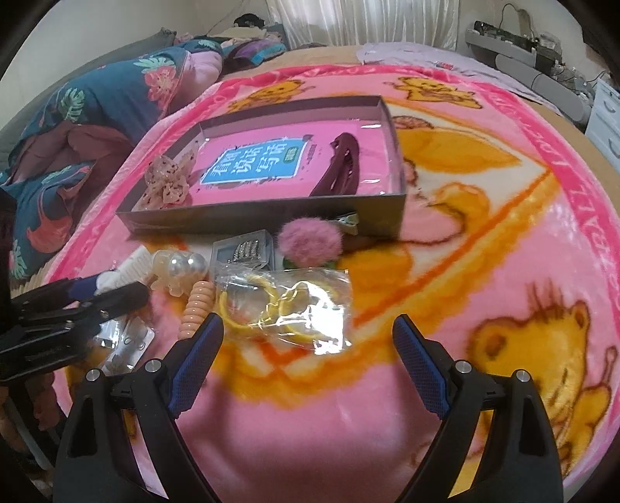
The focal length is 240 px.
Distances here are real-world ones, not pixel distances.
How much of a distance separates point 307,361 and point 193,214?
14.4 centimetres

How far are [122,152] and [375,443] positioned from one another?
762mm

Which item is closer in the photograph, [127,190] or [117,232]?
[117,232]

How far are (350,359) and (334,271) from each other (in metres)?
0.051

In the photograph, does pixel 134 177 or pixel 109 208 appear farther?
pixel 134 177

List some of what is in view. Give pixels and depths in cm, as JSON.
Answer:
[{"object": "pink bear blanket", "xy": [465, 232], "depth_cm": 15.8}, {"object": "pink pompom", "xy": [310, 242], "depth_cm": 14.6}]

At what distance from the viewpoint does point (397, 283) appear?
14.6 centimetres

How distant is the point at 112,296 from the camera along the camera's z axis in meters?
0.110

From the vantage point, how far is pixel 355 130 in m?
0.273

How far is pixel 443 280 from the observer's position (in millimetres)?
140

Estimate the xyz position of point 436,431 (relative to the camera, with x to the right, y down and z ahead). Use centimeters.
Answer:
(6.8, 9.4, 8.5)

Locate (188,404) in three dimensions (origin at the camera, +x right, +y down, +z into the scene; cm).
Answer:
(-4.4, 5.5, 6.6)

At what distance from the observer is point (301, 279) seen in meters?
0.137

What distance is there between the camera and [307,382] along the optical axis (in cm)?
11.5

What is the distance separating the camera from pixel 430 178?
203mm

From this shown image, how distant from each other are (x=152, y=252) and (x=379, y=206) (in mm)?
217

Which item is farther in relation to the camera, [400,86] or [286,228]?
[400,86]

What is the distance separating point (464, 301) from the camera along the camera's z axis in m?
0.127
